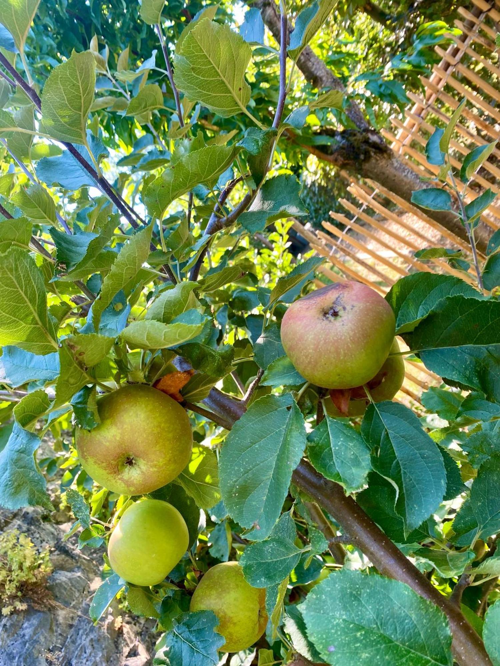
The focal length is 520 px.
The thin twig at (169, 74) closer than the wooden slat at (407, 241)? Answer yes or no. yes
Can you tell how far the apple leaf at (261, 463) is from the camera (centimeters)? around 30.2 centimeters
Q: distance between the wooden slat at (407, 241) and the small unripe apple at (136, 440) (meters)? around 1.242 meters
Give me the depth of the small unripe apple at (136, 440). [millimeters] around 317 millimeters
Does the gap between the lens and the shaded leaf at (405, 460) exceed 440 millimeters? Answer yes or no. no
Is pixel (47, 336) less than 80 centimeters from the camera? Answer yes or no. yes
